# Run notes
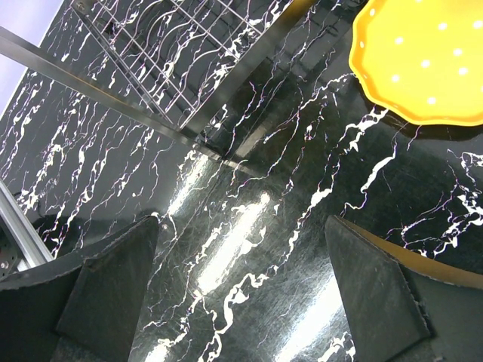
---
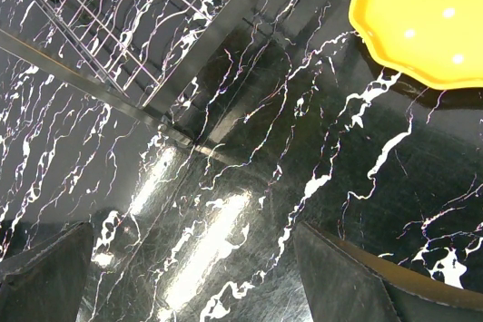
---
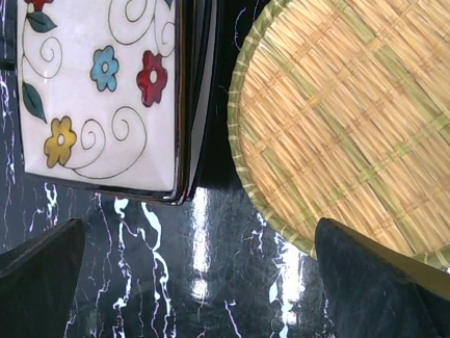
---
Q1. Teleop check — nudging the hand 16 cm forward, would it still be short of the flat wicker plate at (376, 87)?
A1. No

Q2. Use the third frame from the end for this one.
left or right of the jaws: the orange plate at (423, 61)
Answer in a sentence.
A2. The orange plate at (423, 61) is positioned to the gripper's right.

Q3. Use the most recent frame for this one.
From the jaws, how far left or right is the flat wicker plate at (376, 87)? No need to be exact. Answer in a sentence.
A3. The side offset from the fingertips to the flat wicker plate at (376, 87) works out to 10 cm right.

